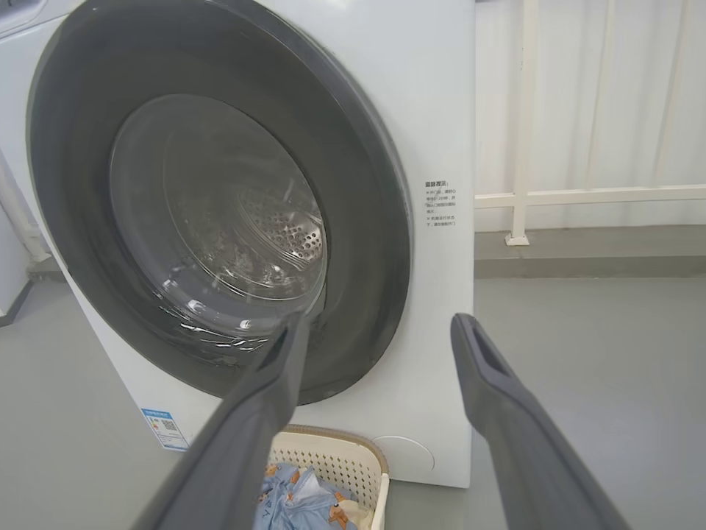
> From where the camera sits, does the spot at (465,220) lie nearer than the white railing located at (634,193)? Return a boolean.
True
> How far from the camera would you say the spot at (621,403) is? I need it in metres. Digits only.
0.66
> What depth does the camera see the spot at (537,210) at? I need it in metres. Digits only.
1.24
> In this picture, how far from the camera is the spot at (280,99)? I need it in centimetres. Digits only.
31
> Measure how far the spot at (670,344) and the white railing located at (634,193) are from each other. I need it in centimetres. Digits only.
49
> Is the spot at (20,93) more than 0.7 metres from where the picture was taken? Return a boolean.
False
